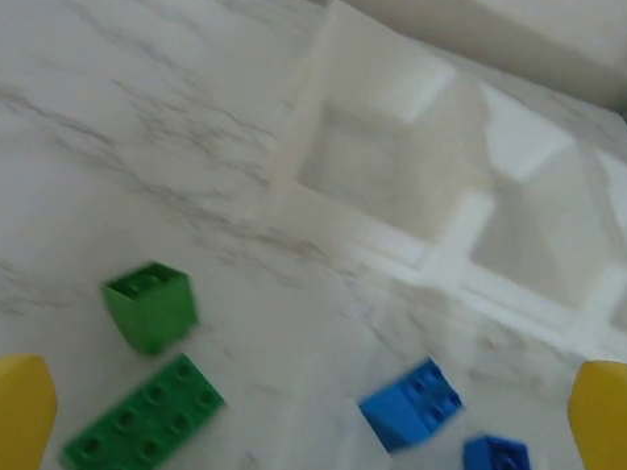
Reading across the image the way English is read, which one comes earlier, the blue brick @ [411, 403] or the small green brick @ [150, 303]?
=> The small green brick
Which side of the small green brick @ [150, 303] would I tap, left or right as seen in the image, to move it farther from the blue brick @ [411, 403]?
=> Right
